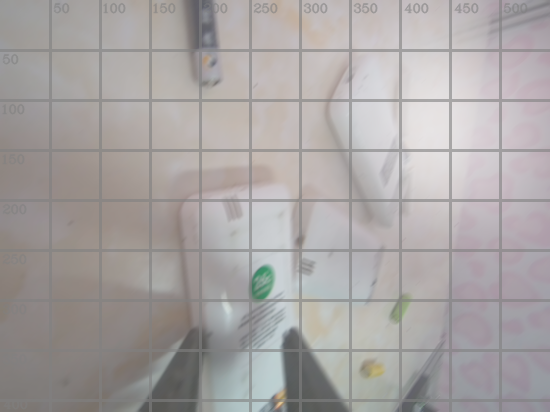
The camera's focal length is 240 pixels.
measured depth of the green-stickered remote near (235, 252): 9.1 centimetres
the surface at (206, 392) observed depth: 9.3 centimetres
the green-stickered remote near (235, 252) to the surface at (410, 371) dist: 47.9 centimetres
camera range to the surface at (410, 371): 42.9 centimetres
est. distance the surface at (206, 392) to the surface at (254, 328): 3.0 centimetres
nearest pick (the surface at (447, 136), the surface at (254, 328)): The surface at (254, 328)
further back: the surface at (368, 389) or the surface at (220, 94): The surface at (368, 389)
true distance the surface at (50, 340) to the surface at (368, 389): 31.7 centimetres
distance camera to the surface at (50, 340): 6.2 centimetres
